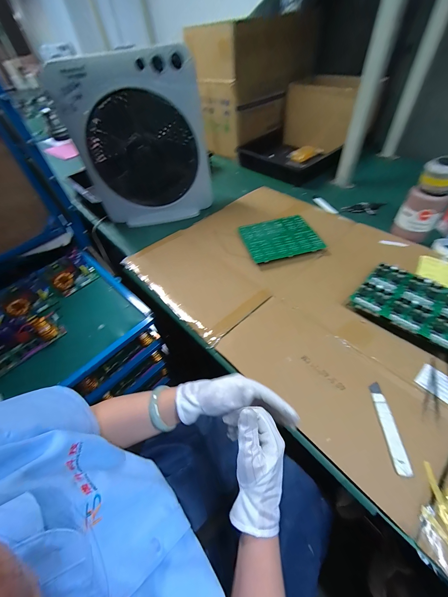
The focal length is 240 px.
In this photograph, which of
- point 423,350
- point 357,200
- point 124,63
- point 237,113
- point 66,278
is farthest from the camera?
point 237,113

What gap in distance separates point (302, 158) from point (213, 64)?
0.541m

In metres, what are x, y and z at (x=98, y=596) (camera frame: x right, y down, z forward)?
(-0.094, 0.222, 0.179)

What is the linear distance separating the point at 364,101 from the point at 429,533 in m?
0.997

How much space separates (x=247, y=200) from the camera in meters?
0.889

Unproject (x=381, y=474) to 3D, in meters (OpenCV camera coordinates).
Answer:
(0.228, 0.255, 0.347)

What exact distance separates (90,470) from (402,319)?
1.823 feet

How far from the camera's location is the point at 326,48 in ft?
3.697

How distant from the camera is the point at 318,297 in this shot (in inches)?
22.71

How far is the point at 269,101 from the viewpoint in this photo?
103.0 cm

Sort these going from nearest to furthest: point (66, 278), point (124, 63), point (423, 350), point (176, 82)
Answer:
point (423, 350)
point (124, 63)
point (176, 82)
point (66, 278)

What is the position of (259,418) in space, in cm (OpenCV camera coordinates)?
(4.7, 15.8, 31.7)

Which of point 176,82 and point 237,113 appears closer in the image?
point 176,82

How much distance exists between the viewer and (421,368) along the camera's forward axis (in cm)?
44.3

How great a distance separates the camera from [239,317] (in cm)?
54.7

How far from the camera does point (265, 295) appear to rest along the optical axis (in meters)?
0.584

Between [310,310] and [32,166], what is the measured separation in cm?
86.6

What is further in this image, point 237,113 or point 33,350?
point 237,113

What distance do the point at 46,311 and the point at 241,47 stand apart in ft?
3.650

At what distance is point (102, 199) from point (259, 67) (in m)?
0.763

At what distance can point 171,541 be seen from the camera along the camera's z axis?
27.2cm

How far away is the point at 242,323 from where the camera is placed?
536mm

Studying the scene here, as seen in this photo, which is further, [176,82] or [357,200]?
[357,200]
